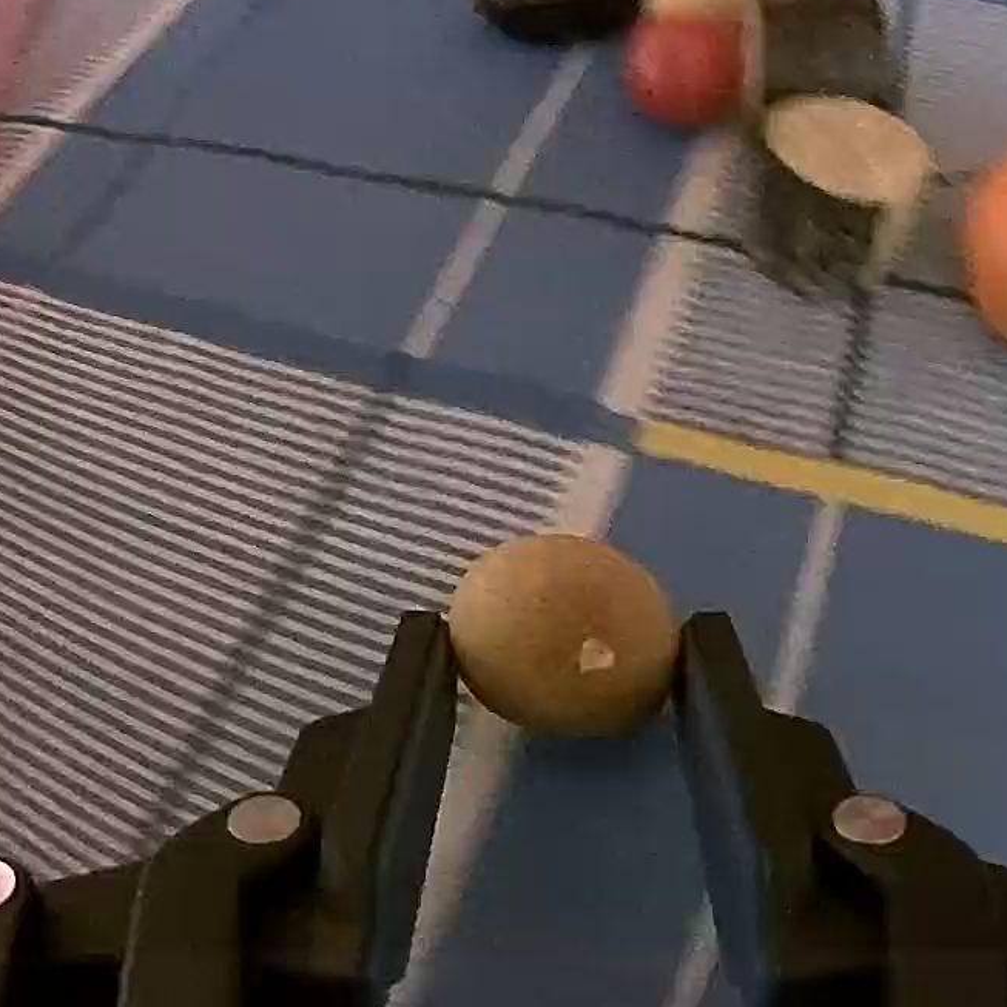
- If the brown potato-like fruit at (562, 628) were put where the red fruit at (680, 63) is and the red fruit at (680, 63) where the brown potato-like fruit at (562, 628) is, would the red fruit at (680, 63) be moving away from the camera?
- no
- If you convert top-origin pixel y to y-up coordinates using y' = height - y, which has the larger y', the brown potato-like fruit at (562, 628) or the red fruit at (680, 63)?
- the red fruit
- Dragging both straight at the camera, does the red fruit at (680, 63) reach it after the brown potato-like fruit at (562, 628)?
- yes
